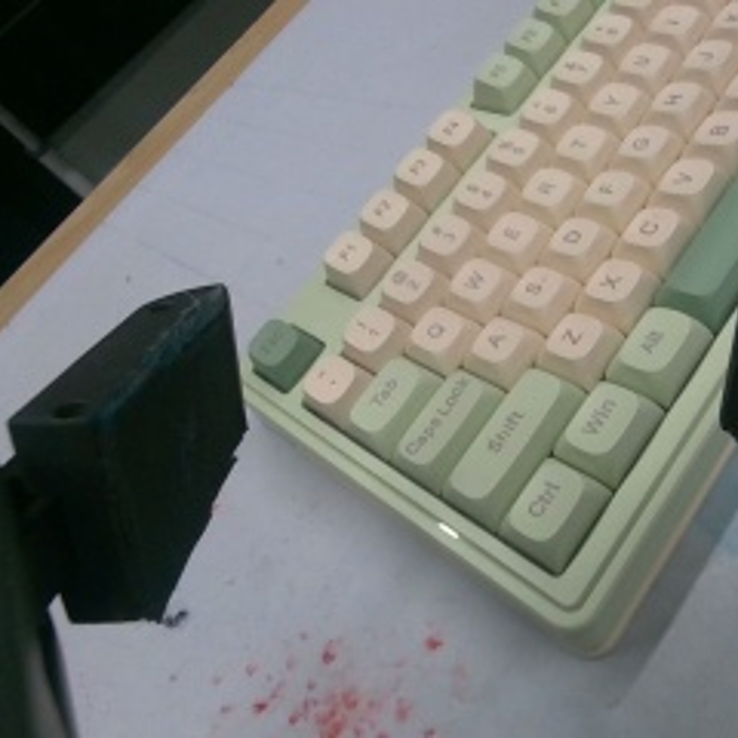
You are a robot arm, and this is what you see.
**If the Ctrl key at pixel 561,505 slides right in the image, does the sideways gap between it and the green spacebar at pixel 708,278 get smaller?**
Yes.

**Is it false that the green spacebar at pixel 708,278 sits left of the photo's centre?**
Yes.

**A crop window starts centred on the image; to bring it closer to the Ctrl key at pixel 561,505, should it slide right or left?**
Right.

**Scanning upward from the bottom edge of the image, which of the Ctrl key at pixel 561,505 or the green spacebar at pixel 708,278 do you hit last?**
The green spacebar.

